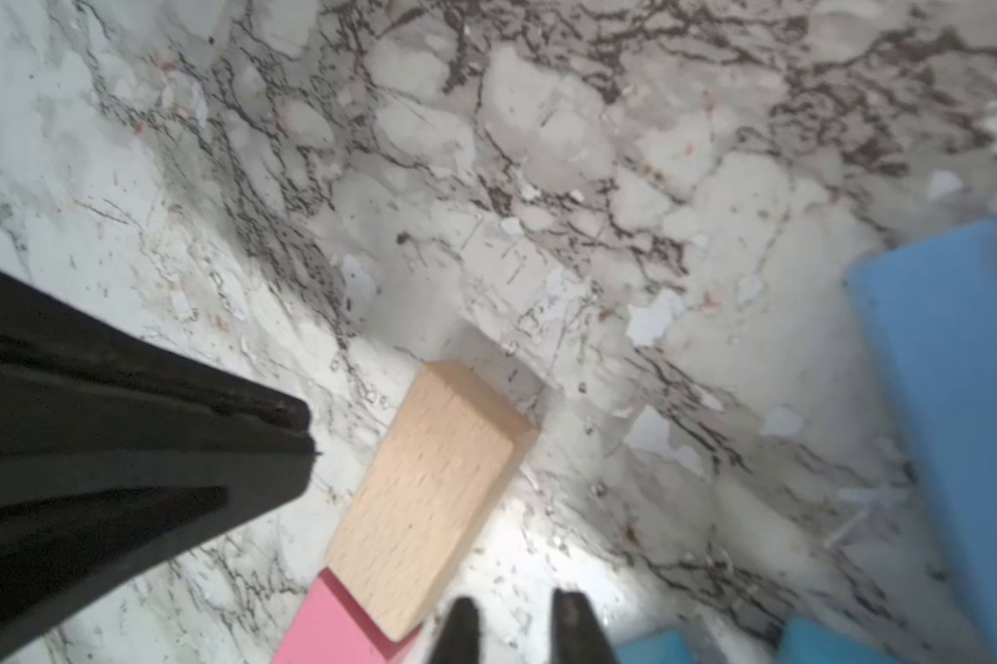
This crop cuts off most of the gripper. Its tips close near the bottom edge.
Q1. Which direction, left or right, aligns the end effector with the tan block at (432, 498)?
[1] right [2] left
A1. 2

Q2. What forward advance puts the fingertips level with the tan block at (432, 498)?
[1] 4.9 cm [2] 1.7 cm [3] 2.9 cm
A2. 3

